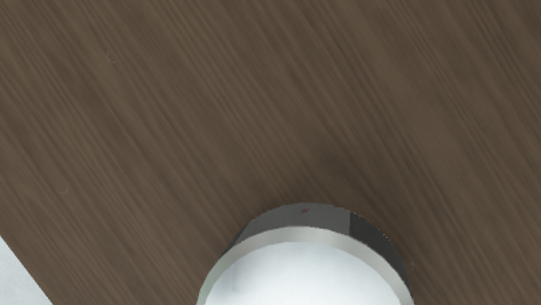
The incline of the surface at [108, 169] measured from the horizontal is 0°.
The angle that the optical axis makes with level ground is 74°.
